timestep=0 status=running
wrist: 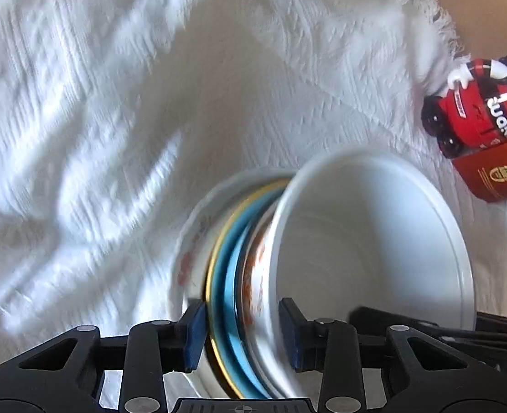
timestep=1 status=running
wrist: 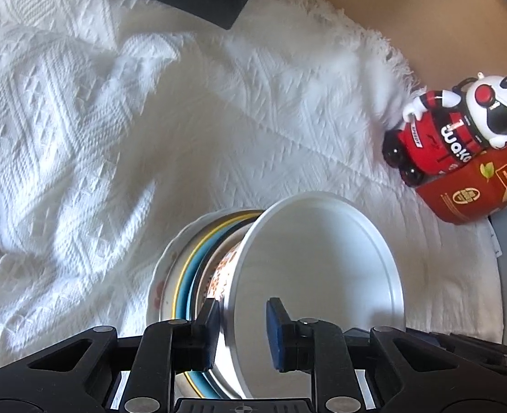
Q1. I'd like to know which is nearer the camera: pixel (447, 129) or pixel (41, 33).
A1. pixel (41, 33)

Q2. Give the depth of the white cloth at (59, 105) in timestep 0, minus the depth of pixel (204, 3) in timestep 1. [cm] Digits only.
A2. -9

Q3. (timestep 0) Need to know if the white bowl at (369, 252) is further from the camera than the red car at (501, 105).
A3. No.

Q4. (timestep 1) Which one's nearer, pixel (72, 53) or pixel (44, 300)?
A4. pixel (44, 300)

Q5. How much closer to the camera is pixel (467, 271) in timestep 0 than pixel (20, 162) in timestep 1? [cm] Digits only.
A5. 5

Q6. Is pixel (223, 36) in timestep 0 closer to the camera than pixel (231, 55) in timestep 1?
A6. Yes.

